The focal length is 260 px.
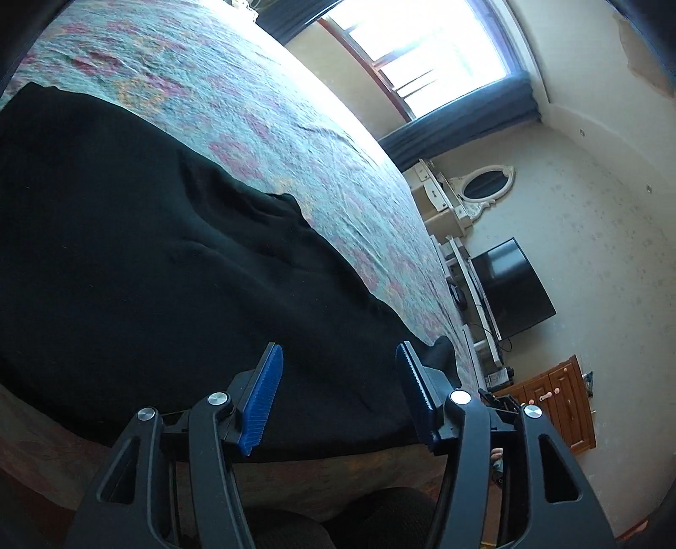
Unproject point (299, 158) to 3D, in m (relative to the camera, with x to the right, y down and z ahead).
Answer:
(-0.065, -0.205, 0.390)

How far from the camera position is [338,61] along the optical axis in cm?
225.0

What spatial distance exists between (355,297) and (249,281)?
156 mm

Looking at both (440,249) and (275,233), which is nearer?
(275,233)

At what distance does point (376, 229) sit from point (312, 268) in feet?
1.068

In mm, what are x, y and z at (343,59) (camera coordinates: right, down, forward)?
(62, -2667, 2246)

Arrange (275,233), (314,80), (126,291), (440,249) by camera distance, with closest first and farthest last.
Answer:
1. (126,291)
2. (275,233)
3. (314,80)
4. (440,249)

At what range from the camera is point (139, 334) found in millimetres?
104

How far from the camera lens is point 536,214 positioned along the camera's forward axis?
85.27 inches

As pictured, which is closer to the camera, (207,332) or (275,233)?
(207,332)

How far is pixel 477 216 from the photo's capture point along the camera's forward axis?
2668mm

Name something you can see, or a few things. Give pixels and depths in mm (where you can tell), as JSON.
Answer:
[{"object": "wooden cabinet", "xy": [557, 400]}, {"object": "wall TV", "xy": [511, 287], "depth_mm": 1831}, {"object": "floral bedspread", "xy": [253, 110], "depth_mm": 335}]

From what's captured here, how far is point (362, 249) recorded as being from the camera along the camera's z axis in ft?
1.388

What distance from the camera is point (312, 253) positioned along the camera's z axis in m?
0.265

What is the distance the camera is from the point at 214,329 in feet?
0.478

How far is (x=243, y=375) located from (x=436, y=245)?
2.554 metres

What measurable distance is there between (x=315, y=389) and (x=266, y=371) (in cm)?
11.6

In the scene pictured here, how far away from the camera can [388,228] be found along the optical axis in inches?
25.41
